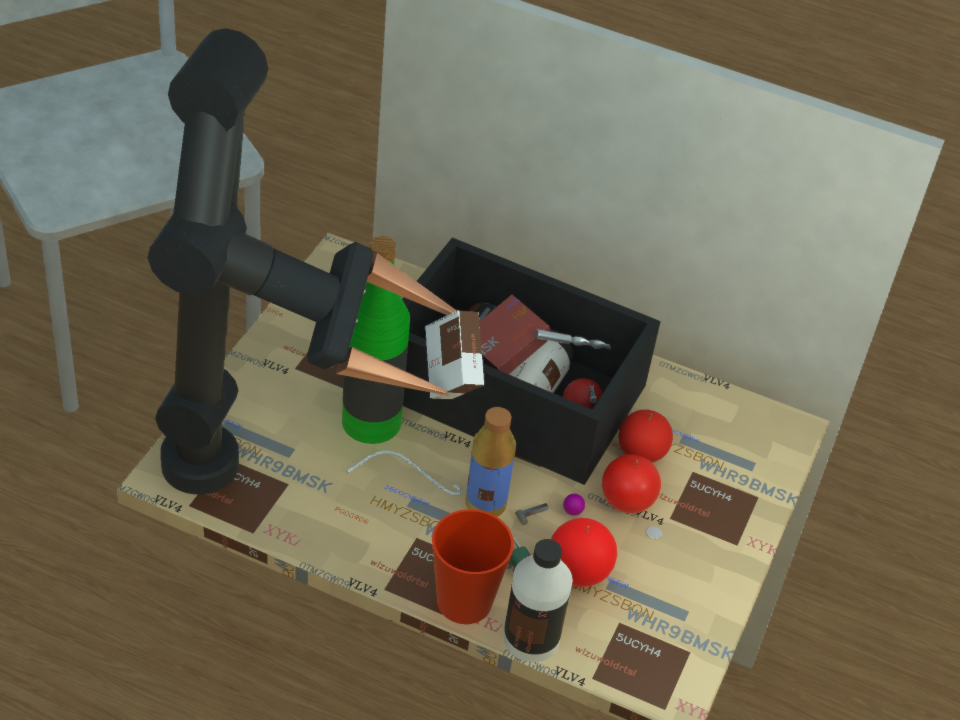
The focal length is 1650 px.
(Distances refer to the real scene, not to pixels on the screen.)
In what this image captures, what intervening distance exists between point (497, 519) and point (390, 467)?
23.4 cm

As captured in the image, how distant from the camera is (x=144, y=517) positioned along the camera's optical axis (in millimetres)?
2978

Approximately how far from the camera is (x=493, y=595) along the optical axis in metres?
1.874

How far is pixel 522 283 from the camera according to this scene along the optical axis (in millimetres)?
2161

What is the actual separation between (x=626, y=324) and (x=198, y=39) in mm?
2203

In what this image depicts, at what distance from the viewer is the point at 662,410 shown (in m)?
2.165

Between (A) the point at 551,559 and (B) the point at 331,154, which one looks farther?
(B) the point at 331,154

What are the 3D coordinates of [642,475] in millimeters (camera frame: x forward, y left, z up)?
(1997, -196, -139)

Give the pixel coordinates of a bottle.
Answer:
[385,342]

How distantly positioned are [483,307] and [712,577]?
18.49 inches

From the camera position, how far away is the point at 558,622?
6.012ft

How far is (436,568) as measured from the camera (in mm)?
1849

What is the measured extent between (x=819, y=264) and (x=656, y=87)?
332 millimetres

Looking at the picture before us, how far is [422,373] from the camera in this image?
2071 mm

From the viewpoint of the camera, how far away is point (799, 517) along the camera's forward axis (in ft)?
8.451

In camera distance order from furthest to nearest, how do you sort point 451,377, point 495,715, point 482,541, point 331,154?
1. point 331,154
2. point 495,715
3. point 482,541
4. point 451,377

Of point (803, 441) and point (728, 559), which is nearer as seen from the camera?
point (728, 559)

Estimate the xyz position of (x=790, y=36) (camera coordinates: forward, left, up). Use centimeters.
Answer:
(424.8, -79.7, 83.1)
